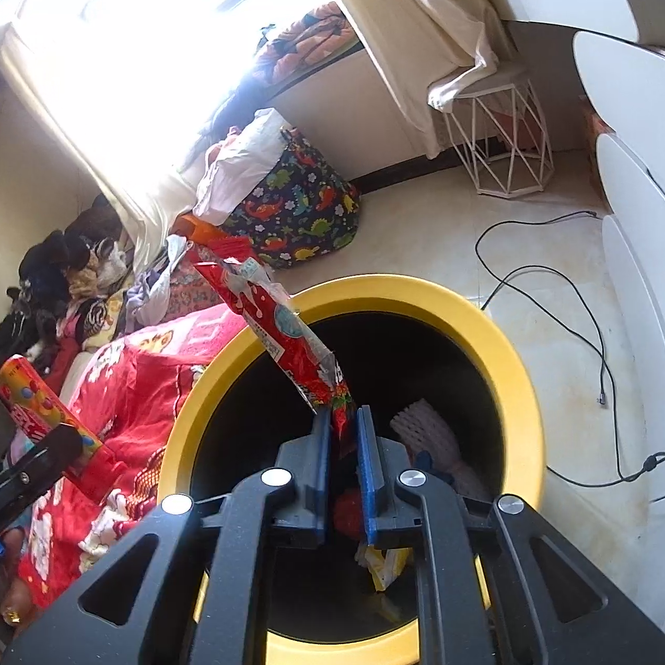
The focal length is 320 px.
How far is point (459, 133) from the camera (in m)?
0.91
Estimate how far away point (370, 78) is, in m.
0.94
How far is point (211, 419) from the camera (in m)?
0.26
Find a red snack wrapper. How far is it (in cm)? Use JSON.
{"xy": [277, 327], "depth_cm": 12.5}
